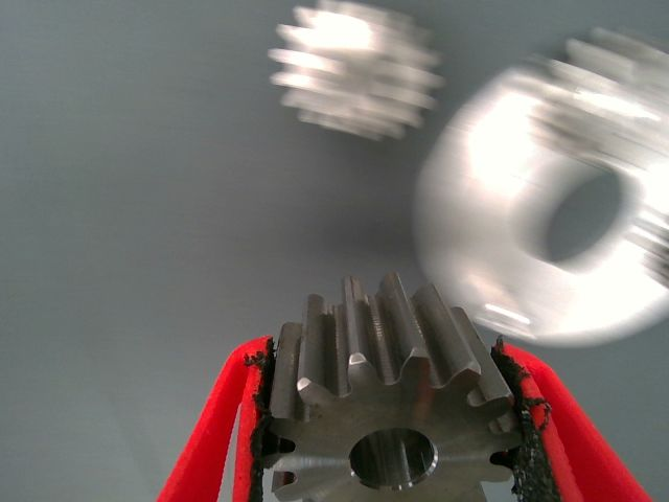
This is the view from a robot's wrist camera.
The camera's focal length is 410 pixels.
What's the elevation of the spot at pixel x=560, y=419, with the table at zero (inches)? 5.0 inches
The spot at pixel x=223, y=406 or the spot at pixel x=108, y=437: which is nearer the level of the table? the spot at pixel x=108, y=437
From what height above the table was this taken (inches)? 7.0 inches
